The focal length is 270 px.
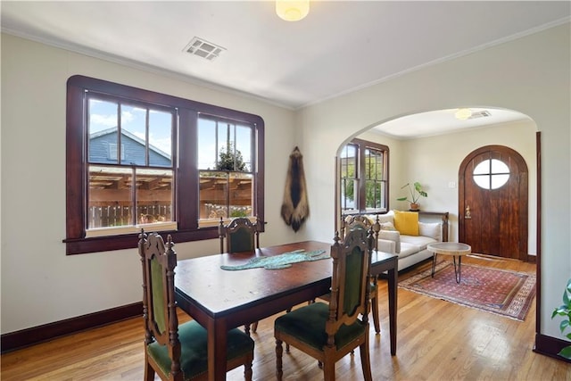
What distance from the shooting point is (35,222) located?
8.04ft

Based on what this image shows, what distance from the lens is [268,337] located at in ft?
8.34

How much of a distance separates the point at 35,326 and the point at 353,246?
2.90m

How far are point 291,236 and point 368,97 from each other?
2.34 meters

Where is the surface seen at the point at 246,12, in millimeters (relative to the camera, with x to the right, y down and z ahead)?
(-298, -1362, 2102)

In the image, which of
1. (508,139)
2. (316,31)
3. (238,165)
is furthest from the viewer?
(508,139)

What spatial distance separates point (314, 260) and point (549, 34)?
269 centimetres

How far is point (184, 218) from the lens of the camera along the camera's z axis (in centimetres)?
332

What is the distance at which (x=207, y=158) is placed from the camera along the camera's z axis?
11.7ft

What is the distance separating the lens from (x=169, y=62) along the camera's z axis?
115 inches

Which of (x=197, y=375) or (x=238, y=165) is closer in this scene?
(x=197, y=375)

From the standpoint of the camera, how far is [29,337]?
2412 mm

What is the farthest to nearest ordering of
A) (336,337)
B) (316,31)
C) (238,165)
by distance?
(238,165), (316,31), (336,337)

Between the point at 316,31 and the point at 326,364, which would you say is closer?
the point at 326,364

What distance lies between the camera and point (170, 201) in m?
3.28

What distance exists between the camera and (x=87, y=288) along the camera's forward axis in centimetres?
271

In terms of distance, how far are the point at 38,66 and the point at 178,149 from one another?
4.57ft

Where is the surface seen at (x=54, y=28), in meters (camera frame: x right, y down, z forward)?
(-1.93, -1.36, 2.30)

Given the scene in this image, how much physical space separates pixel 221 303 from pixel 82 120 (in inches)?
96.4

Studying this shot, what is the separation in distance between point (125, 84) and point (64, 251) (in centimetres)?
177

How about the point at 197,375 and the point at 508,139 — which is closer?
the point at 197,375

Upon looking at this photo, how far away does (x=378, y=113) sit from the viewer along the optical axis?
3.44 m

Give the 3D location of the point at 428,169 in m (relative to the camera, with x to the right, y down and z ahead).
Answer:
(3.35, -0.50, 6.41)
